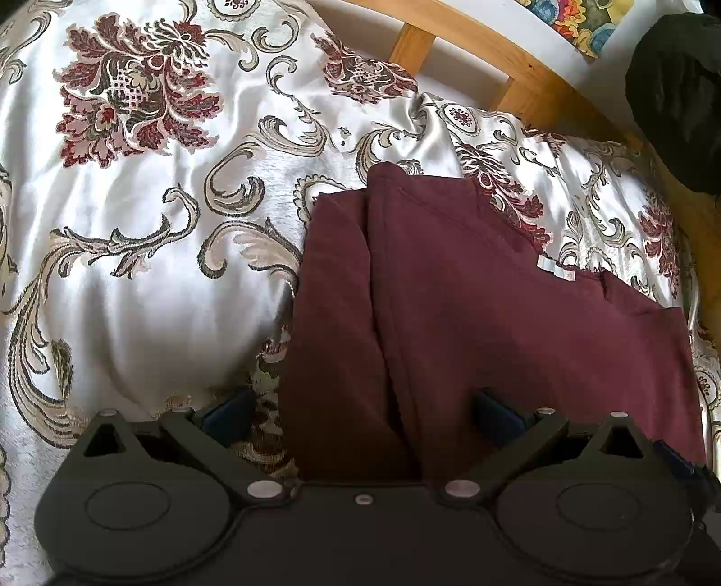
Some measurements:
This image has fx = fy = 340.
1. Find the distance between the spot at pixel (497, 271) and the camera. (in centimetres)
Around 22.0 cm
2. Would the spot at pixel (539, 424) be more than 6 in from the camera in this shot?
No
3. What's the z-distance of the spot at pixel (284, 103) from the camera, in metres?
Around 0.258 m
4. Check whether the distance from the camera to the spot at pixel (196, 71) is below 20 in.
Yes
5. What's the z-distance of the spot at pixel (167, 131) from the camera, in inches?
Around 7.4 in
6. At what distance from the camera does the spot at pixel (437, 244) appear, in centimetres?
Around 20.5 cm
